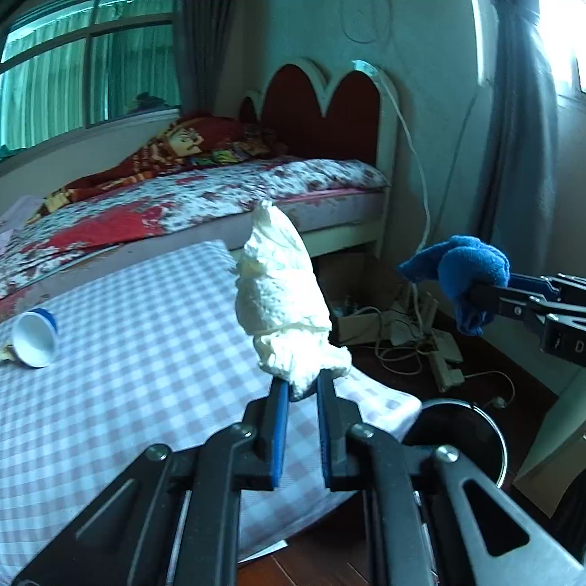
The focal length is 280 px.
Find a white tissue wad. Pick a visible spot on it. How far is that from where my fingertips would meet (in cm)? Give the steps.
Where the fingertips would meet: at (300, 378), depth ≈ 13.1 cm
White tissue wad: at (281, 306), depth ≈ 11.5 cm
Forward = object depth - fingertip depth = 11.5 - 13.1 = -1.6 cm
Right of the fingertips ≈ -0.8 cm
Down from the fingertips ≈ -3.5 cm
Total distance = √(forward² + right² + down²) = √((-1.6)² + (-0.8)² + (-3.5)²) = 3.9 cm
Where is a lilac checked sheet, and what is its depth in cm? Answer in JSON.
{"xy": [155, 361], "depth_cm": 29.5}
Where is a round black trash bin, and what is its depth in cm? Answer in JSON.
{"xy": [453, 422], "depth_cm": 47.8}
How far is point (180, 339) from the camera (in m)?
0.33
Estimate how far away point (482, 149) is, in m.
0.61
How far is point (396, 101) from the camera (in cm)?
75.6
